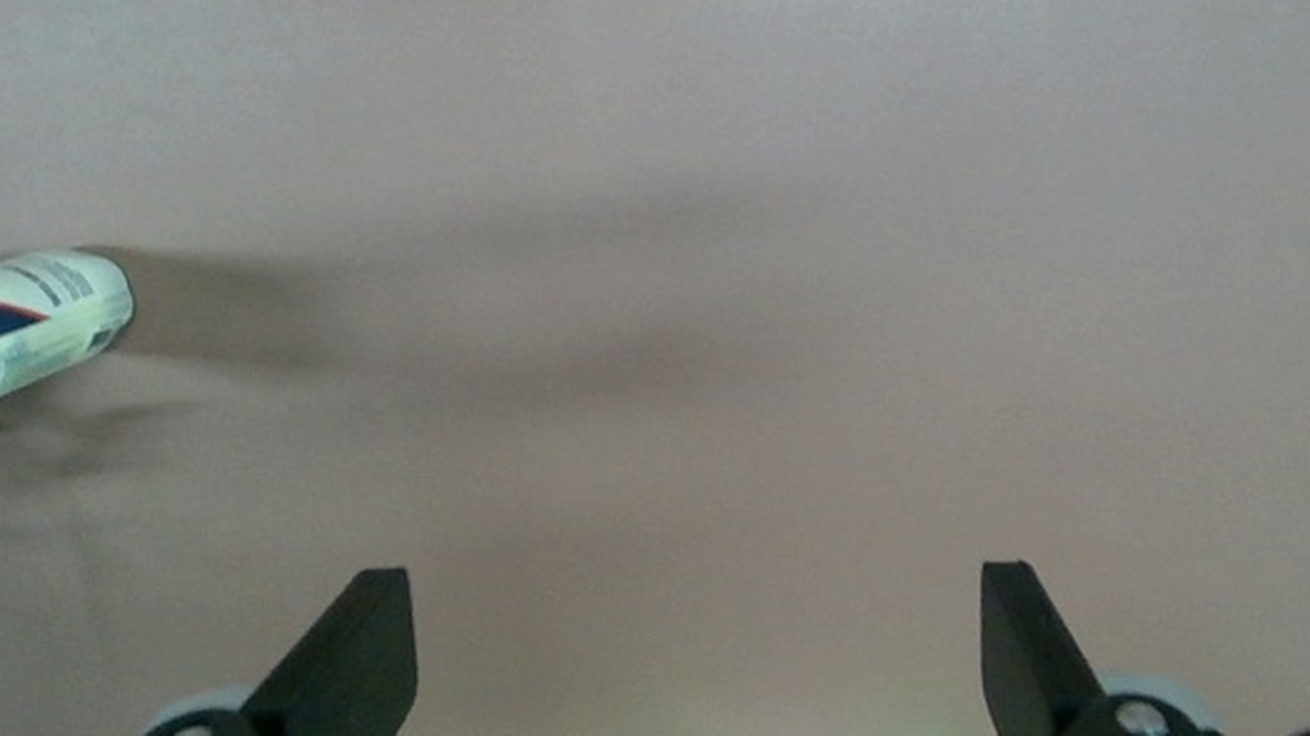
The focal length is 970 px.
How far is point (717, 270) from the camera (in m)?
0.636
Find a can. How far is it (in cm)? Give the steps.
Pixel: (38, 313)
Endpoints: (18, 258), (50, 371)
Span in pixels = √((50 - 18)² + (371 - 258)²) = 117 px
Actual span ≈ 7.3 cm
Depth = focal length × actual span / span in pixels = 970 × 7.3 / 117 = 60.5 cm
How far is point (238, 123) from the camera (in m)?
0.620
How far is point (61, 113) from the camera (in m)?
0.620
